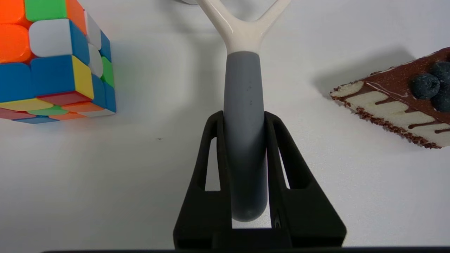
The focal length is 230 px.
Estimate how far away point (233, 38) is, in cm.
12.6
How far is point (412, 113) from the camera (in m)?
0.150
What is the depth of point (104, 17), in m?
0.167
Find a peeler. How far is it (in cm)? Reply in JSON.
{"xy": [244, 115], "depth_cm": 11.5}
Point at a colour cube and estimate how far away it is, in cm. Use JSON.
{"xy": [52, 59], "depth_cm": 10.6}
